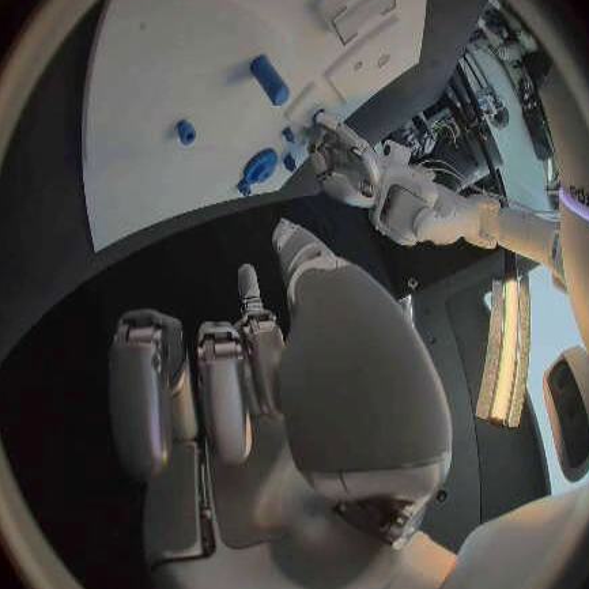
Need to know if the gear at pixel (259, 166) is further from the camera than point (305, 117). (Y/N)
Y.
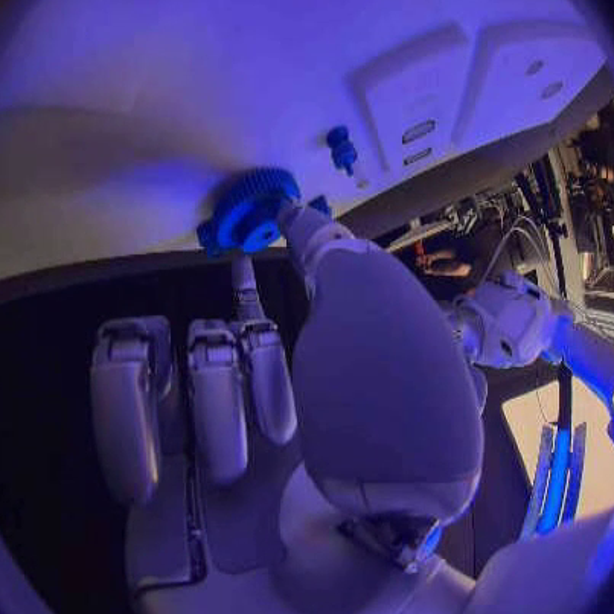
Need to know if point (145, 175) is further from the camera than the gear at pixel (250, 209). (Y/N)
N.
